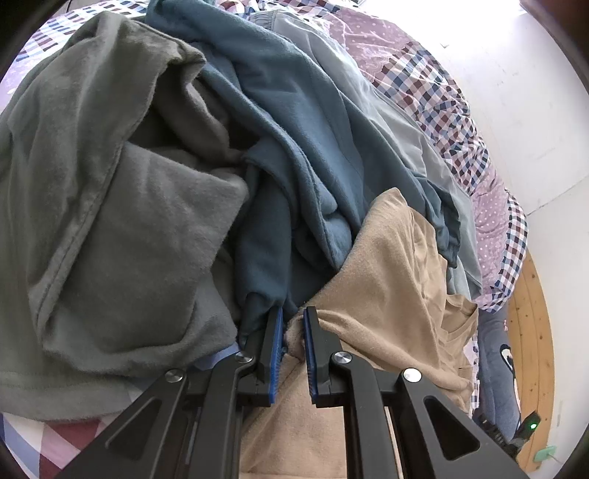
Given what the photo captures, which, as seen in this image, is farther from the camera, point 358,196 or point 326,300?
point 358,196

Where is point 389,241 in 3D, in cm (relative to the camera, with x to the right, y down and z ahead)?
(7.3, -1.0, 15.5)

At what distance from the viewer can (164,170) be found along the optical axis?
0.221ft

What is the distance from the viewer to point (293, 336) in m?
0.105

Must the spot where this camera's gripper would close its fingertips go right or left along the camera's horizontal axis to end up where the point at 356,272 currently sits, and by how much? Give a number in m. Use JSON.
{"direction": "right", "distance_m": 0.042}

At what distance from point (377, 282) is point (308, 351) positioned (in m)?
0.087

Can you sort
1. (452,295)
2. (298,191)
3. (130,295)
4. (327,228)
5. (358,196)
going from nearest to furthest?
(130,295) < (298,191) < (327,228) < (358,196) < (452,295)

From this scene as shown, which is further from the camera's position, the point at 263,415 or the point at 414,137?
the point at 414,137

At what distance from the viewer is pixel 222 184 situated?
7.8 centimetres

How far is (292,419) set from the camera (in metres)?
0.094

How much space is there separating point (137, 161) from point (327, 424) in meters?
0.160

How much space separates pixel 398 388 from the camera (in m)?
0.063

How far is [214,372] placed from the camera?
0.220 ft

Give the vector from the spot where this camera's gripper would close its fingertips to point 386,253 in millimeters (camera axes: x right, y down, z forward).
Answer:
(70, -36, 23)

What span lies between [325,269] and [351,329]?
41 mm

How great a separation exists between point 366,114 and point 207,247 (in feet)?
1.325

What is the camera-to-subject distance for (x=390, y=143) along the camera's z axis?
35.7 centimetres

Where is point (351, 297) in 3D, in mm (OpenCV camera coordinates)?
(38, 26, 136)

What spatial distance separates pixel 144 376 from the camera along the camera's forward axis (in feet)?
0.212

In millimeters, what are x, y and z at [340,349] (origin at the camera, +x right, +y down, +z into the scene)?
(20, 38, 85)

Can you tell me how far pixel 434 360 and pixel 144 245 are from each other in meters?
0.232

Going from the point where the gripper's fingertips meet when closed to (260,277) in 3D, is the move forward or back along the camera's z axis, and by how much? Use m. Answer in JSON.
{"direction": "back", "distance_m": 0.028}

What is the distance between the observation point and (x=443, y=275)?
264 millimetres

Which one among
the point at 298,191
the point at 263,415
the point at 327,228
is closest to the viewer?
the point at 263,415

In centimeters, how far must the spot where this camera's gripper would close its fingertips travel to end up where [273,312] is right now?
2.7

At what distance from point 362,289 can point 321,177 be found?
0.081 metres

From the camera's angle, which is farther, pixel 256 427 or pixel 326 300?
pixel 326 300
